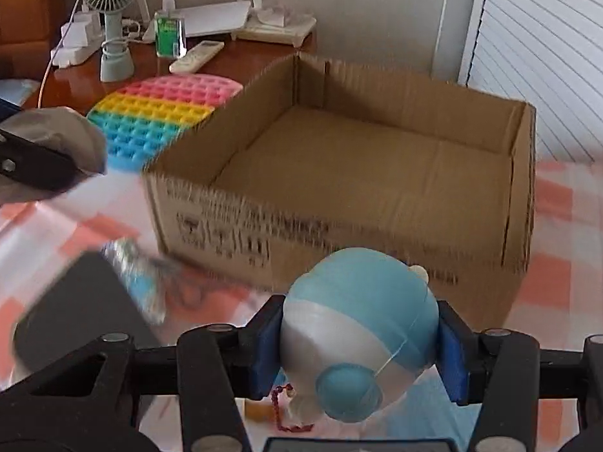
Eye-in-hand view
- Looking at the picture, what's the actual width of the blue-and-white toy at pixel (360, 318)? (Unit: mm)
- About 39 millimeters.
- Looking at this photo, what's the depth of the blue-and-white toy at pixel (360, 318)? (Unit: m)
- About 0.111 meters.
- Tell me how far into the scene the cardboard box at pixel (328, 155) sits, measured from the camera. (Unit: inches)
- About 17.6 inches.
